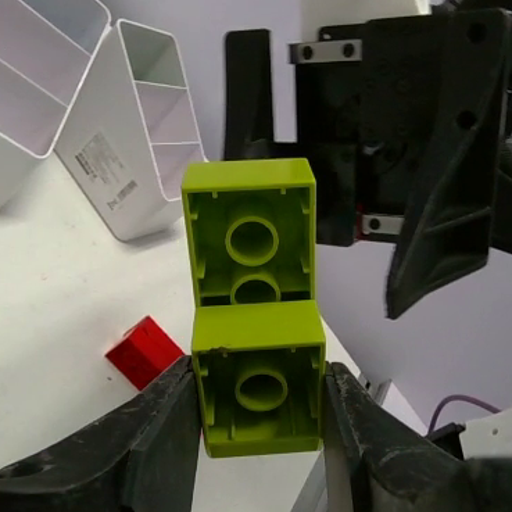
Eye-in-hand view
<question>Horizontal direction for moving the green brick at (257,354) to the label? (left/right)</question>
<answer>left</answer>
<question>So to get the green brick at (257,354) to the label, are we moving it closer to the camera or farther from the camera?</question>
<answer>farther</answer>
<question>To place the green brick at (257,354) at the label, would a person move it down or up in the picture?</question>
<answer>up</answer>
